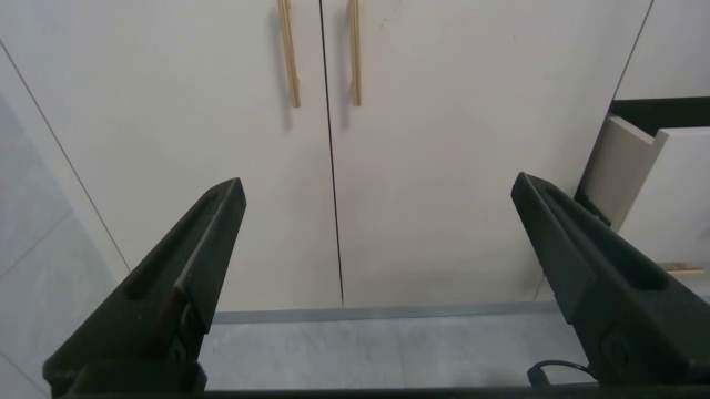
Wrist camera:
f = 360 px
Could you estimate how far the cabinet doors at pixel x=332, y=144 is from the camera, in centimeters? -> Somewhere near 54.5 cm.
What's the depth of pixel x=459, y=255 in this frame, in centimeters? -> 68.9 cm.
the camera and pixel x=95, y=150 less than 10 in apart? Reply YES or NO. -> NO
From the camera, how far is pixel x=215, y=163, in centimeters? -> The depth is 55.9 cm.
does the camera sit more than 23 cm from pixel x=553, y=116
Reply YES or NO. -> YES
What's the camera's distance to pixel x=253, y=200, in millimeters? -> Maybe 602 mm.
